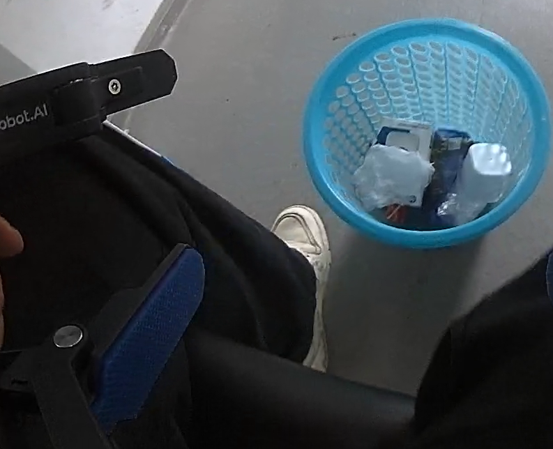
Given pixel 43,168 and the white bottle at 483,171, the farther one from the lens is the white bottle at 483,171.
The z-distance from the camera to the blue perforated trash basket at 427,66 is 20.3 inches.
The Euclidean distance from the blue perforated trash basket at 427,66 to pixel 465,185 measures 6.7 inches.
The camera sees pixel 332,225 at a depth of 28.2 inches.
Judging by eye, pixel 86,344 is 3.2 inches from the camera.
Of the pair pixel 139,159 and pixel 395,84, the one farther out is pixel 395,84.
